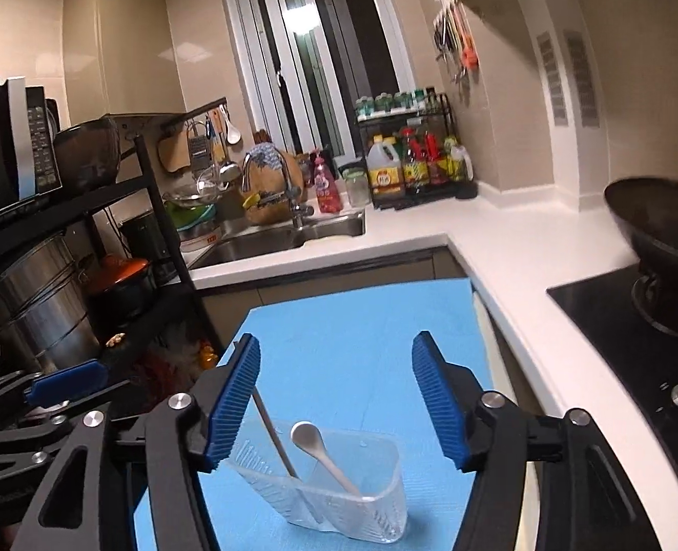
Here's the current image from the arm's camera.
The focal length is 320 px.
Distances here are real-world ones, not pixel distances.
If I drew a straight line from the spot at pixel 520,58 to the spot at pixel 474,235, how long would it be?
60.1 centimeters
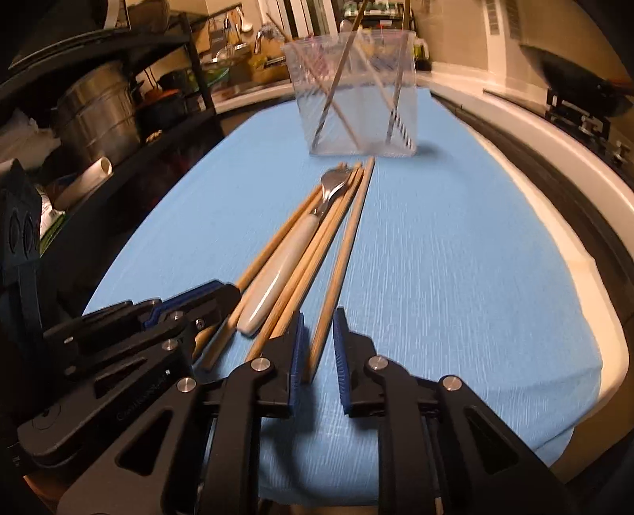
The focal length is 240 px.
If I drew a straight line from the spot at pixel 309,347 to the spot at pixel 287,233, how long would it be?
10.0 centimeters
